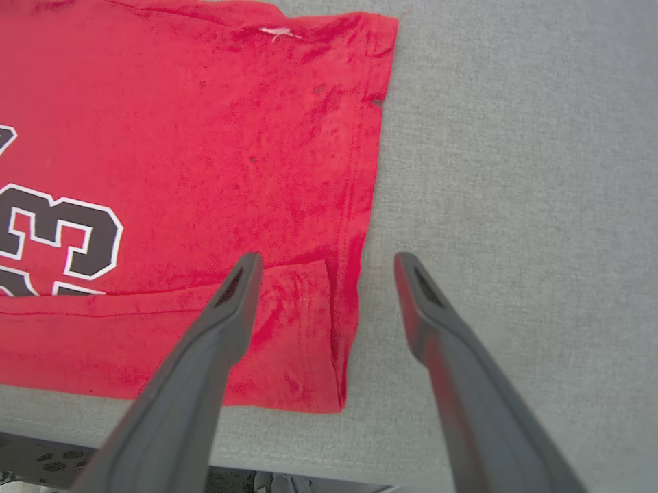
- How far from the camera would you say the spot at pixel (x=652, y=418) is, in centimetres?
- Its depth is about 21.2cm.
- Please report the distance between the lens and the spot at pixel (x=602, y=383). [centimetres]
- The spot at pixel (x=602, y=383) sits about 21.0cm away.
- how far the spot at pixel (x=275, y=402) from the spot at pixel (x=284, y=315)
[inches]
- Around 2.0in.
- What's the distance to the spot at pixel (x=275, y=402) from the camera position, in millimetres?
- Around 193mm.
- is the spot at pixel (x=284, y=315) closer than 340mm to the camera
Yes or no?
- yes
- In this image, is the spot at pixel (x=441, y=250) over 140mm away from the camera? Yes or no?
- yes
